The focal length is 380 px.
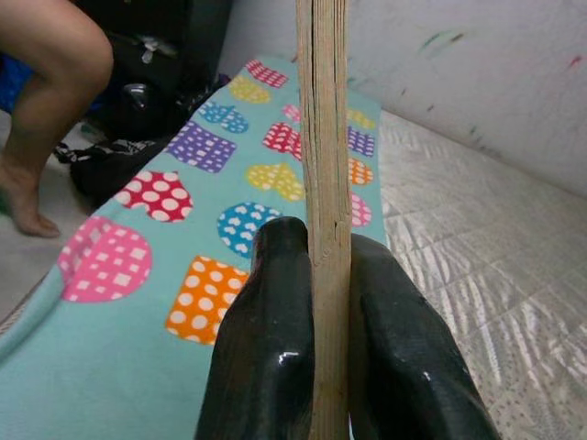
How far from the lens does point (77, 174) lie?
1.064 metres

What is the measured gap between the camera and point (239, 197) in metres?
0.680

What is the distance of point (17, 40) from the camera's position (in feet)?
2.047

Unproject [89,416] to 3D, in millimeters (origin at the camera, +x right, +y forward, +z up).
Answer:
(-197, 350, -186)

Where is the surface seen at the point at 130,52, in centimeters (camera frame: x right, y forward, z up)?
(-47.5, 104.9, 47.0)

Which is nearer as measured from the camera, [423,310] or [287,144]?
[423,310]

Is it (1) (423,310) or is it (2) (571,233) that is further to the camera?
(2) (571,233)

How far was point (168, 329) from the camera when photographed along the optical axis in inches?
17.42

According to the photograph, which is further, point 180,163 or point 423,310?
point 180,163

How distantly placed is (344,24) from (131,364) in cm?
41.9

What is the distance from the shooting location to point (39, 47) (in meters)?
0.633

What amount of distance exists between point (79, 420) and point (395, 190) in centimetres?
77.0

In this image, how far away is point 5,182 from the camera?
2.767 feet

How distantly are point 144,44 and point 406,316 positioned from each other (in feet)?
3.849

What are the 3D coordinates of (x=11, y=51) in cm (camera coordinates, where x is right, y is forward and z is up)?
(-49.5, 64.2, 28.9)

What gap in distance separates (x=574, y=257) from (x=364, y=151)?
2.091ft

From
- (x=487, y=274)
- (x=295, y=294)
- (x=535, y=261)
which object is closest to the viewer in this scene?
(x=295, y=294)

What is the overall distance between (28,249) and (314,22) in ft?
3.405

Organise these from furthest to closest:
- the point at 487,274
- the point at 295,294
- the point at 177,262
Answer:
the point at 487,274, the point at 177,262, the point at 295,294

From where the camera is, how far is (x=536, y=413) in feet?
1.806

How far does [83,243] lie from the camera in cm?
48.0

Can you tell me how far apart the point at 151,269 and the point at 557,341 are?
2.390 ft

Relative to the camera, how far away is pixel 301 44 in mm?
80
